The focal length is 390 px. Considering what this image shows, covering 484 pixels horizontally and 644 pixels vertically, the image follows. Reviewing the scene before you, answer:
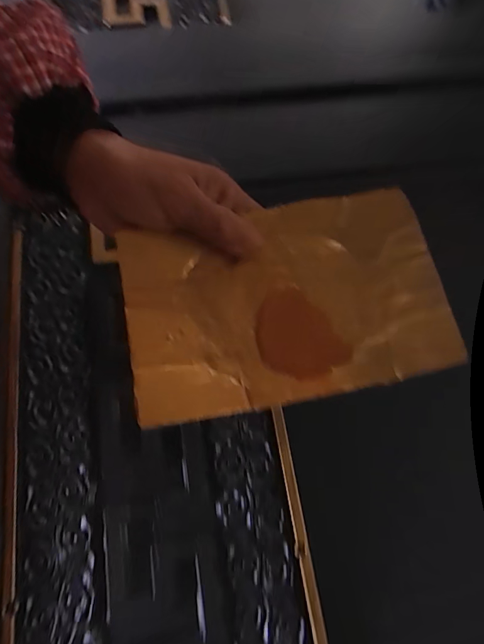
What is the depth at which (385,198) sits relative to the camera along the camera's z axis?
0.22 metres

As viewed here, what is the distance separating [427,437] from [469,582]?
258mm

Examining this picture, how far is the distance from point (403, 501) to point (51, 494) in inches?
27.49

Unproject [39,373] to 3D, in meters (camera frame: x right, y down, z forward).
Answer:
(-0.207, 0.053, 0.394)

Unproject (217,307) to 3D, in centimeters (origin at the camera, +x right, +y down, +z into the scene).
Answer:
(-1.4, -0.8, 21.7)

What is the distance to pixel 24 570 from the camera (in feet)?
1.10

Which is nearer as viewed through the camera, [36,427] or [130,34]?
[36,427]

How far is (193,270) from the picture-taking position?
223 mm

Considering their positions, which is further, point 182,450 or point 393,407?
point 393,407

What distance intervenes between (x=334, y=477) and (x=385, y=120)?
683 mm

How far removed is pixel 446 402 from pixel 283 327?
2.473 ft

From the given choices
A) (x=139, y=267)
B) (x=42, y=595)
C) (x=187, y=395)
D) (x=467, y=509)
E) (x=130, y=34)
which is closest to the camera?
(x=187, y=395)

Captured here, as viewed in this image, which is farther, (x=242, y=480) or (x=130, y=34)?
(x=130, y=34)

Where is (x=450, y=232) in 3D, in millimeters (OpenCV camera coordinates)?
(339, -146, 629)

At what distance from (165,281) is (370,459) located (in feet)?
2.50

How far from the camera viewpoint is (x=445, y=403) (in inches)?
32.36

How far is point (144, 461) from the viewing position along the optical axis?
37.5 cm

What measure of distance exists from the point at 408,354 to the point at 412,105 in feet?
1.59

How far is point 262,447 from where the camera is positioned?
384 millimetres

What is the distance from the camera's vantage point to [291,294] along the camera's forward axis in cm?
22.2

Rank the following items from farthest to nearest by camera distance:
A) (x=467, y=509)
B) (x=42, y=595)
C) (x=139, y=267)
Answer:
(x=467, y=509) → (x=42, y=595) → (x=139, y=267)

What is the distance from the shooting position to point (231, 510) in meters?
0.36

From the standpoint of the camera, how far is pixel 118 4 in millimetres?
565
